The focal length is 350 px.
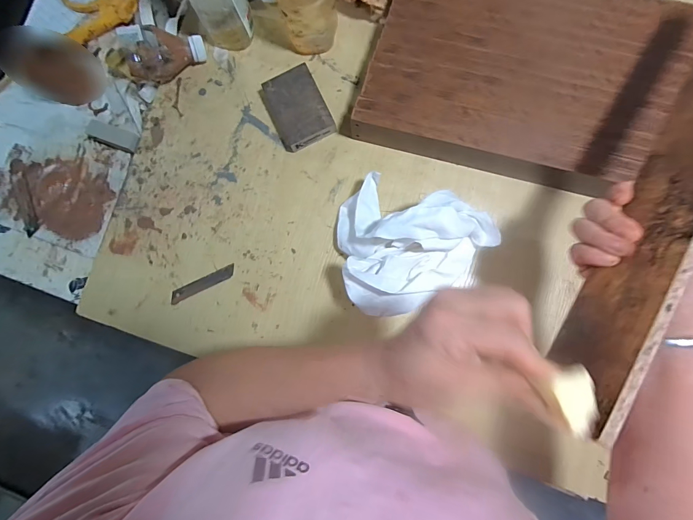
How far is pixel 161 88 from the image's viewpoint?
1.725ft

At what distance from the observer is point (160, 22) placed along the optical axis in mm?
514

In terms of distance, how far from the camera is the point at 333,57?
0.516 m

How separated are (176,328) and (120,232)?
0.169 meters

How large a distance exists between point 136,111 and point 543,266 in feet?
2.080

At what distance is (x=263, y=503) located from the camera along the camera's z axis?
0.710 feet

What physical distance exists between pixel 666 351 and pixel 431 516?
214 millimetres

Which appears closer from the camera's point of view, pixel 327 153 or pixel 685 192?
pixel 685 192

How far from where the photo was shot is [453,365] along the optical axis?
220 mm

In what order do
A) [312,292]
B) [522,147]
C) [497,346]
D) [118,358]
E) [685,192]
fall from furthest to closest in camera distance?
1. [118,358]
2. [312,292]
3. [522,147]
4. [685,192]
5. [497,346]

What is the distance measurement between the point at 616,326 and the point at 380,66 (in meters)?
0.381

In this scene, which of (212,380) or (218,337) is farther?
(218,337)

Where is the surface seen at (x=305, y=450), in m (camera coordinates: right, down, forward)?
(-0.030, 0.139, 0.259)

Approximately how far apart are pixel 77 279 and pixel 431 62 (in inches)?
23.61

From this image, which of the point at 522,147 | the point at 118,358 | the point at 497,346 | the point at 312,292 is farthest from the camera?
the point at 118,358

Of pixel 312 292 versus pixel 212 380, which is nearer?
pixel 212 380

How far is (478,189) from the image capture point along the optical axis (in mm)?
488

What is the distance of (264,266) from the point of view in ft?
1.657

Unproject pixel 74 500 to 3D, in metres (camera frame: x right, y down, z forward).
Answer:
(-0.161, 0.142, 0.209)

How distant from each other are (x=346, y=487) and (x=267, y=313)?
297 mm

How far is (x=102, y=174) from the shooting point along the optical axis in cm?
54.5

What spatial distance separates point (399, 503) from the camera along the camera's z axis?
0.237 meters

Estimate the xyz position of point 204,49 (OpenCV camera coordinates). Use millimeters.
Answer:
(-203, -300, 504)
